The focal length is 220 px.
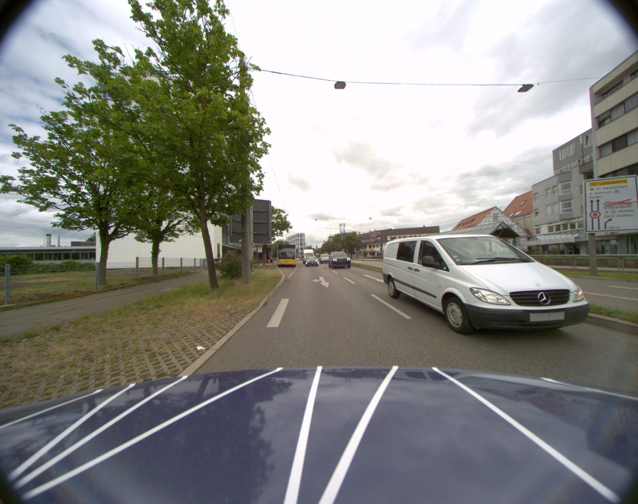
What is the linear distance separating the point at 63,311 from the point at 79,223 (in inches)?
252

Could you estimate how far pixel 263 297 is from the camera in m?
8.12

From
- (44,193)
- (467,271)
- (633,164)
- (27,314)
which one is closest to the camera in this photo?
(467,271)

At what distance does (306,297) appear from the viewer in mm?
8534

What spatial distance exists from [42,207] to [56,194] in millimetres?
969

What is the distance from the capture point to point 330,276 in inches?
621

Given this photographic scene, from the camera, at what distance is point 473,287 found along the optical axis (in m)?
4.08

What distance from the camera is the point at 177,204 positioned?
8.70 meters

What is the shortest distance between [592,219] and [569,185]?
34.7 metres

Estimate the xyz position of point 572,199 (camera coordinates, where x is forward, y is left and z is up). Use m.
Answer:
(33.59, -37.76, 8.27)

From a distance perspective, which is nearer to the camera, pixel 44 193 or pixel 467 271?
pixel 467 271

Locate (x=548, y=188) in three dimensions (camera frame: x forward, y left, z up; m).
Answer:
(38.04, -38.74, 11.24)

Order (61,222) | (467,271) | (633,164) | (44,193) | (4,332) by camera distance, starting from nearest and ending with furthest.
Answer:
(467,271) → (4,332) → (44,193) → (61,222) → (633,164)

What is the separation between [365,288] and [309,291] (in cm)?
254

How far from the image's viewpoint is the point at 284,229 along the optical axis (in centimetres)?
2775

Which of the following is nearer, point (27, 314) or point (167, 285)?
point (27, 314)

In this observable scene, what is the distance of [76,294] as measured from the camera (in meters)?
9.53

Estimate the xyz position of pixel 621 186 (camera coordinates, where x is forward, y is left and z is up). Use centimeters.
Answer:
(1209, -1623, 367)

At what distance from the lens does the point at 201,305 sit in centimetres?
696

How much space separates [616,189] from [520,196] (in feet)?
213

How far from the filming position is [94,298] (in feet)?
27.1

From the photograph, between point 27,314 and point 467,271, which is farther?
point 27,314

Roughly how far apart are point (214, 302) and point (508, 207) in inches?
3222
